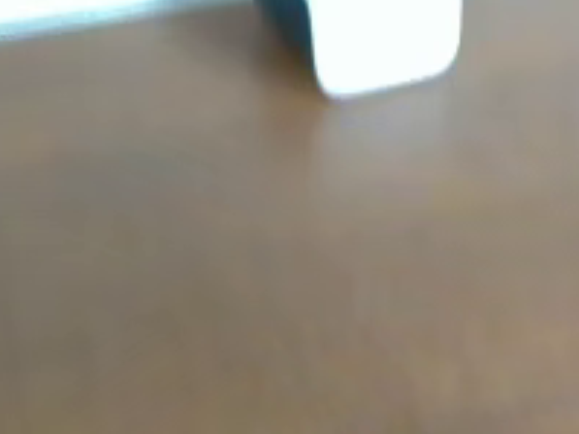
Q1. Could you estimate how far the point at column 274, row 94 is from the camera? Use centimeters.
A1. 51.7 centimeters

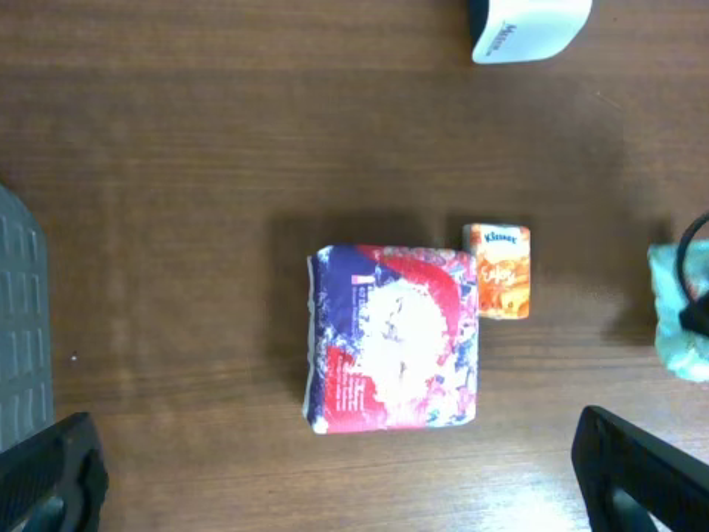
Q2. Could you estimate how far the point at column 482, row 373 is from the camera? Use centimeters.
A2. 41.5 centimeters

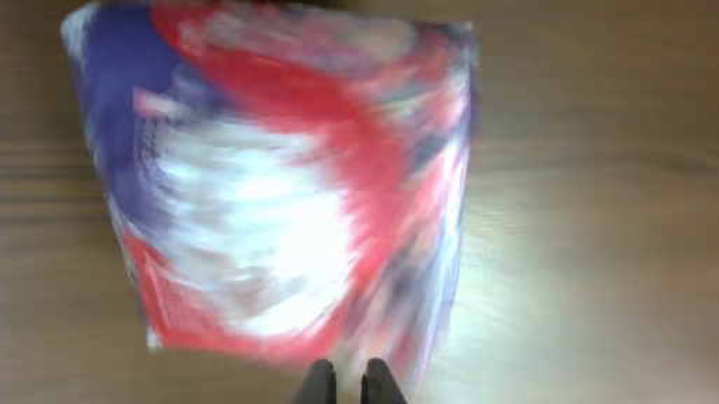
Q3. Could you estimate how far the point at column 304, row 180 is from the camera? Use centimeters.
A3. 12.8 centimeters

